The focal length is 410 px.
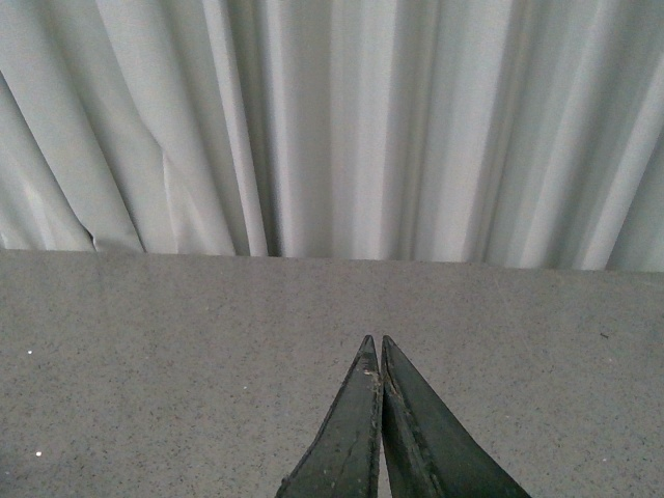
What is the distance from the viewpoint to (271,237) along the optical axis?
2.311 ft

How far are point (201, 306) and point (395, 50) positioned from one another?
422 mm

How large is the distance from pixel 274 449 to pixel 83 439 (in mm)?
187

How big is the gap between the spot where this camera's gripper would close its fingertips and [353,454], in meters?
0.04

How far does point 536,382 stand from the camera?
17.88 inches

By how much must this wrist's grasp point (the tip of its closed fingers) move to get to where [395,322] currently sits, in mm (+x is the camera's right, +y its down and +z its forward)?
(75, 67, 442)

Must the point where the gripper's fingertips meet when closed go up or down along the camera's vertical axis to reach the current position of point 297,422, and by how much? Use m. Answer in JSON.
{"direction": "down", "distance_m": 0.146}

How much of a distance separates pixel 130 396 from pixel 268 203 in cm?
35.0

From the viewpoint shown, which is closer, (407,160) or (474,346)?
(474,346)

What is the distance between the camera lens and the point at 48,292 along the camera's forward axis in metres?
0.60

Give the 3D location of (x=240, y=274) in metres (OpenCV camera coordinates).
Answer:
(-0.142, 0.031, 0.636)

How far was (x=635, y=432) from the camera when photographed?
1.315 ft

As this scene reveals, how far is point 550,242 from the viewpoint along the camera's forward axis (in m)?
0.66

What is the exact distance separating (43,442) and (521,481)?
445 mm

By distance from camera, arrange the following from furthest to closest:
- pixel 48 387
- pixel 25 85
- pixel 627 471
1. pixel 25 85
2. pixel 48 387
3. pixel 627 471

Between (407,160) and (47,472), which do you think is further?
(407,160)

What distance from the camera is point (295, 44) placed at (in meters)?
0.52

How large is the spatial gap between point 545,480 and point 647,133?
0.45 metres

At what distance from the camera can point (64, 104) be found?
545 millimetres

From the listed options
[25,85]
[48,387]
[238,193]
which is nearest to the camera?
[48,387]

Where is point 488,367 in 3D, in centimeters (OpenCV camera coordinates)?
(17.9, 13.1, 47.3)

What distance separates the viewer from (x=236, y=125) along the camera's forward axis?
0.56 m

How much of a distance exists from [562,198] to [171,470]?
0.61 meters

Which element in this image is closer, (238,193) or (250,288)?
(250,288)

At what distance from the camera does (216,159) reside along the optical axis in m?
0.62

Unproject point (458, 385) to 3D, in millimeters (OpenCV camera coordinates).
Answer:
(138, 144, 451)

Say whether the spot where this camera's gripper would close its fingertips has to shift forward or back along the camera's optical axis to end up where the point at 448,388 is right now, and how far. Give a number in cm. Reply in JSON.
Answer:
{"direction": "forward", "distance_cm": 34.8}
